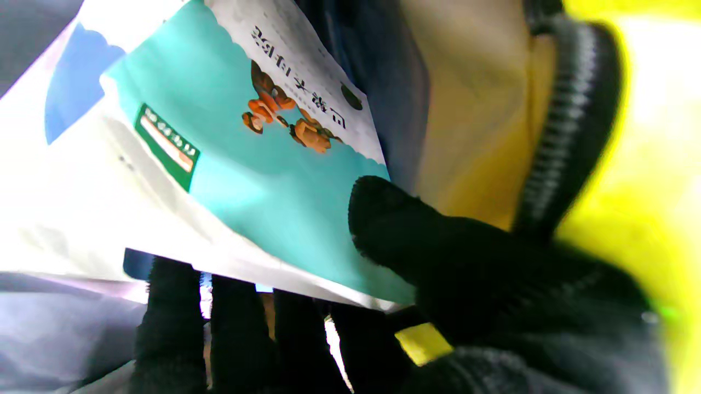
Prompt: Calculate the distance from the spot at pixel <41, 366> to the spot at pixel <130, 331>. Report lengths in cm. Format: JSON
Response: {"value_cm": 3.6}

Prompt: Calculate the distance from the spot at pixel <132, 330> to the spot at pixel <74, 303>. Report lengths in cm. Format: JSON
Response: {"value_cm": 3.2}

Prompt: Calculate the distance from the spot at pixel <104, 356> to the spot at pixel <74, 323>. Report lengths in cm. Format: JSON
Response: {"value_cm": 2.4}

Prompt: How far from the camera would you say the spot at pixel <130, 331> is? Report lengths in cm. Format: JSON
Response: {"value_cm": 15.9}

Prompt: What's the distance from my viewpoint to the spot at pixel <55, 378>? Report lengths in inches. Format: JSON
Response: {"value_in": 5.3}

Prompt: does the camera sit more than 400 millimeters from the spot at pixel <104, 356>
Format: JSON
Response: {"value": false}

